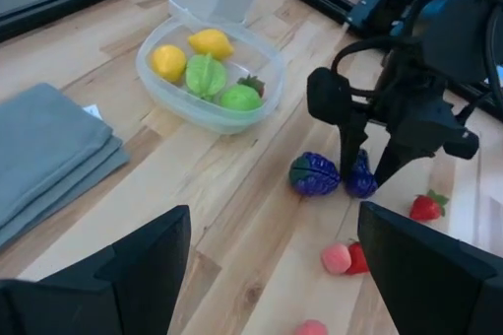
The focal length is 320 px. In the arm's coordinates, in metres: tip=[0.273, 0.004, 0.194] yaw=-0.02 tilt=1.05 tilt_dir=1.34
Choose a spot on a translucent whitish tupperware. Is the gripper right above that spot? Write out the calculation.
Translucent whitish tupperware: at (206, 113)
Going straight down, the gripper lands at: (172, 329)
Gap right in the picture: about 0.000 m
Gap up in the picture: about 0.205 m
Picture right, in the arm's axes = (cos(yaw), sin(yaw)) = (cos(-0.02), sin(-0.02)) = (1.000, -0.020)
Picture up, in the arm's axes = (-sin(yaw), cos(yaw)) = (0.020, 1.000)
Move = gap right * picture right + gap up * picture up = 0.000 * (1.000, -0.020) + 0.205 * (0.020, 1.000) = (0.004, 0.205) m
Goal = tip + move = (0.273, 0.004) + (0.004, 0.205) = (0.277, 0.209) m
Distance to move = sqrt(0.004^2 + 0.205^2) = 0.205 m
Lined up (within 0.02 m)? 0.205 >= 0.02, so no
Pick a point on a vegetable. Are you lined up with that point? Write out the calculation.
Vegetable: at (206, 73)
Going straight down, the gripper lands at: (172, 329)
Gap right in the picture: about -0.007 m, ignoring height (the point only appears right of the landing spot because of the viewpoint)
Gap up in the picture: about 0.262 m
Picture right, in the arm's axes = (cos(yaw), sin(yaw)) = (cos(-0.02), sin(-0.02)) = (1.000, -0.020)
Picture up, in the arm's axes = (-sin(yaw), cos(yaw)) = (0.020, 1.000)
Move = gap right * picture right + gap up * picture up = -0.007 * (1.000, -0.020) + 0.262 * (0.020, 1.000) = (-0.002, 0.262) m
Goal = tip + move = (0.273, 0.004) + (-0.002, 0.262) = (0.271, 0.266) m
Distance to move = sqrt((-0.002)^2 + 0.262^2) = 0.262 m
Lined up (within 0.02 m)? 0.262 >= 0.02, so no
